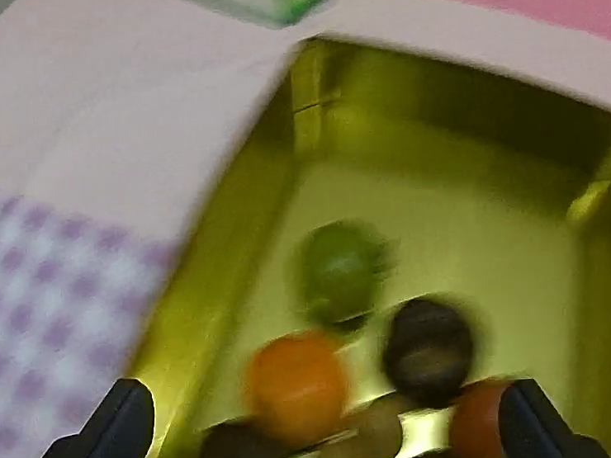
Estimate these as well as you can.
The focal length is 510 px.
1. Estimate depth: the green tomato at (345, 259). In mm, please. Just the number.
188
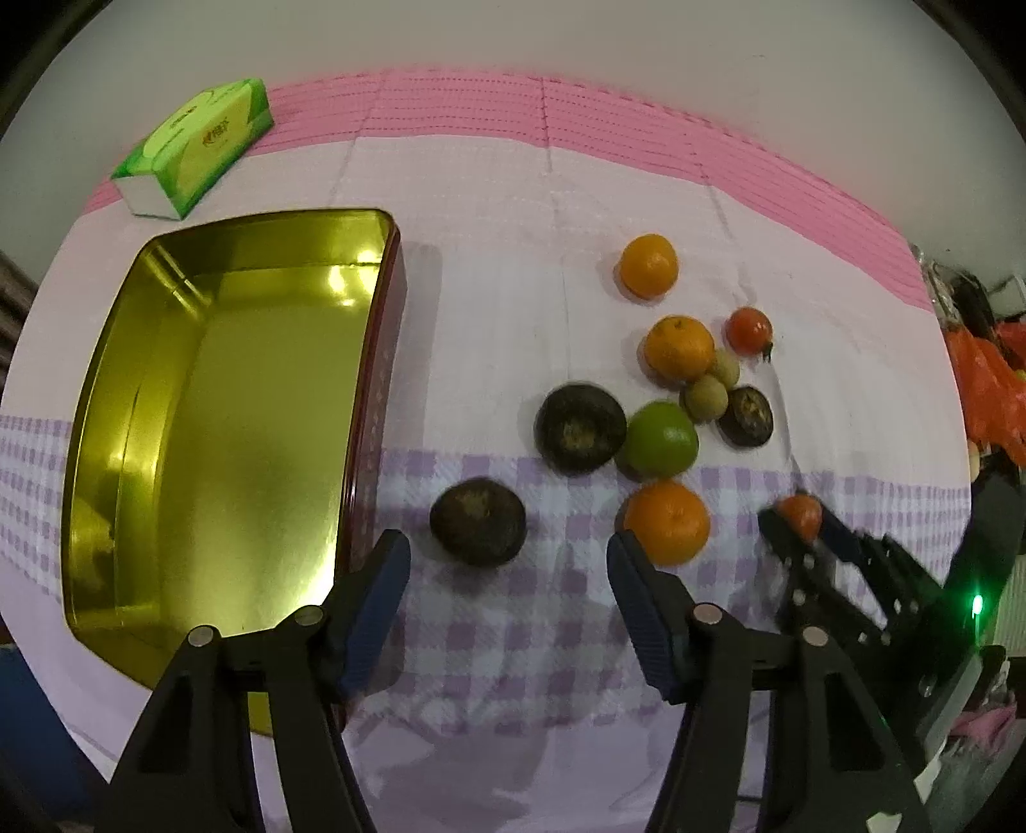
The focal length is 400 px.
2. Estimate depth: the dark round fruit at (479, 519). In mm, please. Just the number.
158
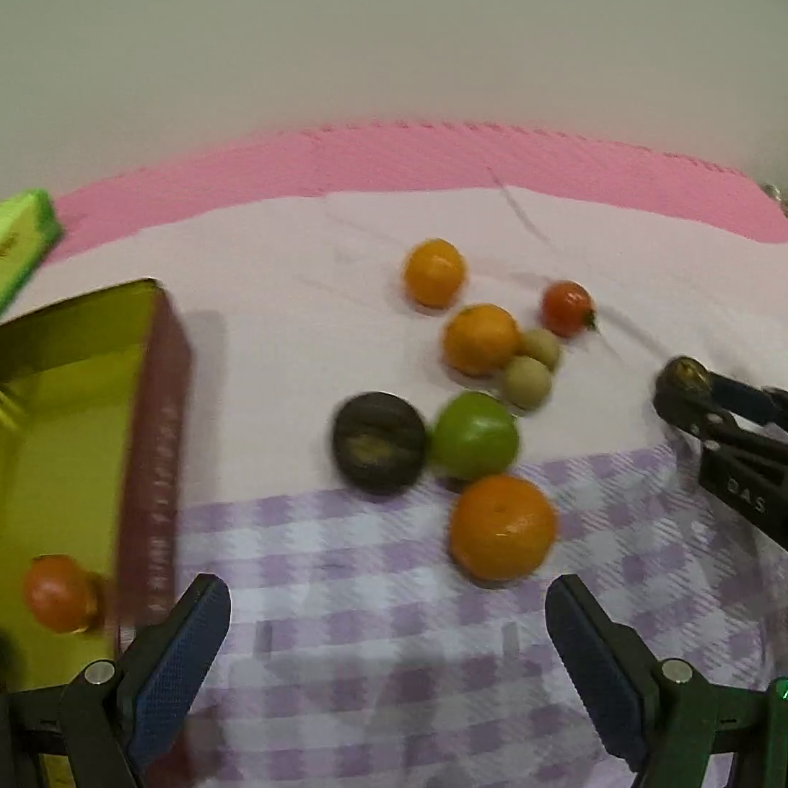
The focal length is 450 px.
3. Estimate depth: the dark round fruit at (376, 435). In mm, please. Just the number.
176
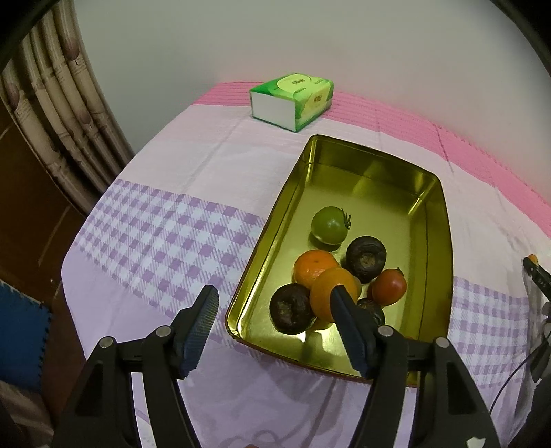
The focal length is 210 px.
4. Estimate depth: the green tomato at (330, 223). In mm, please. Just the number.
191
